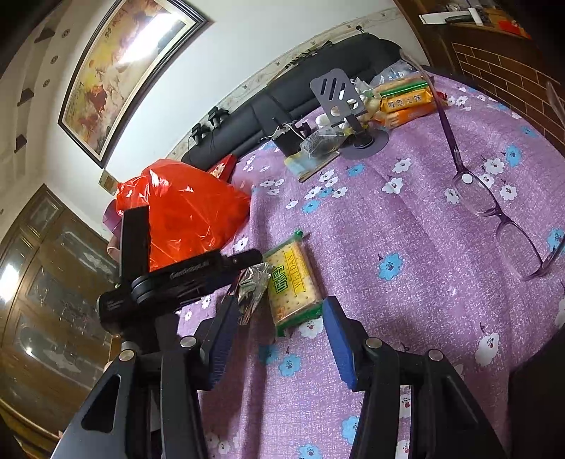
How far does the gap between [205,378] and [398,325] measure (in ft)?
0.442

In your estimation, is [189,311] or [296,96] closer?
[189,311]

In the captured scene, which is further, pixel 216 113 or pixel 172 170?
pixel 216 113

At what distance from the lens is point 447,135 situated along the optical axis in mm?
128

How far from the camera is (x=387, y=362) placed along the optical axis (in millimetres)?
63

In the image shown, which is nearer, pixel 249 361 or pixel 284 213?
pixel 249 361

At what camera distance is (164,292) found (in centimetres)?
15.0

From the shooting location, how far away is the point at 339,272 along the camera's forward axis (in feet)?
0.644

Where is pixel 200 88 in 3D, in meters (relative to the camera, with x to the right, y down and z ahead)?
(-0.596, -1.177, 1.259)

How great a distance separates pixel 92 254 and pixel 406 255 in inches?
144.22

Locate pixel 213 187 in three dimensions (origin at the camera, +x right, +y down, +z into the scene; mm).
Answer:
(-113, -96, 351)

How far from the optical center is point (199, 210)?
0.340 meters

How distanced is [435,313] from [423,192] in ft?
0.395

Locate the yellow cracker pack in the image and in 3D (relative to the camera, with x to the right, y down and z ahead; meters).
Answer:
(291,282), at (0.012, 0.037, 0.203)

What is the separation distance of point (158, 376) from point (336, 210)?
23.2 centimetres

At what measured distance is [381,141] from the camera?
0.868 ft

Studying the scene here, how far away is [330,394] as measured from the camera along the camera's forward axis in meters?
0.134

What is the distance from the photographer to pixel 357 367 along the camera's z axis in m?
0.067
